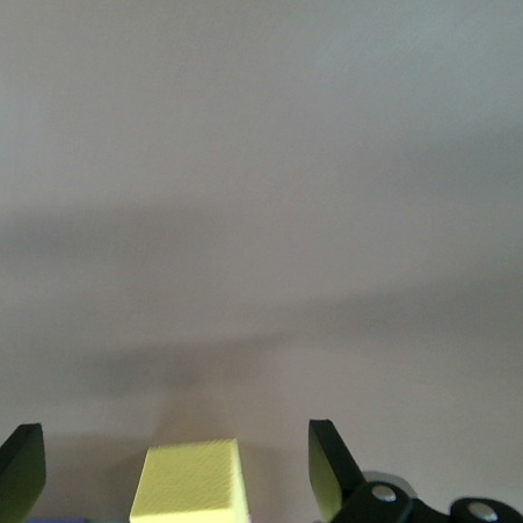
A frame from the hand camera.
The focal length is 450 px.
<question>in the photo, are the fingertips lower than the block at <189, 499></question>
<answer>No.</answer>
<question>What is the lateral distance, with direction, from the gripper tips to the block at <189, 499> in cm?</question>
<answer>Maybe 0.2 centimetres to the right.</answer>
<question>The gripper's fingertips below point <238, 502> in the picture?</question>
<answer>No.</answer>
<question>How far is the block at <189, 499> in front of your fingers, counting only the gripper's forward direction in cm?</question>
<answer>That'd be 6.6 centimetres.</answer>
